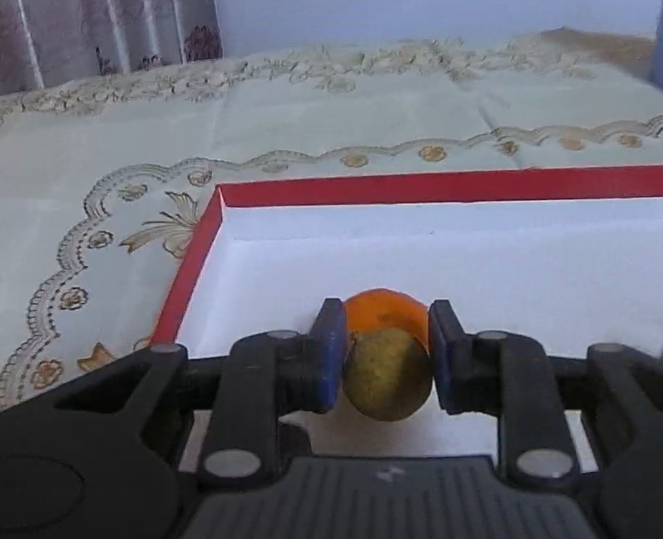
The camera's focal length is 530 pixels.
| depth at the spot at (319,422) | 7.7 inches |
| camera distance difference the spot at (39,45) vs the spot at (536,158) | 16.9 inches |
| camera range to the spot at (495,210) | 10.4 inches |
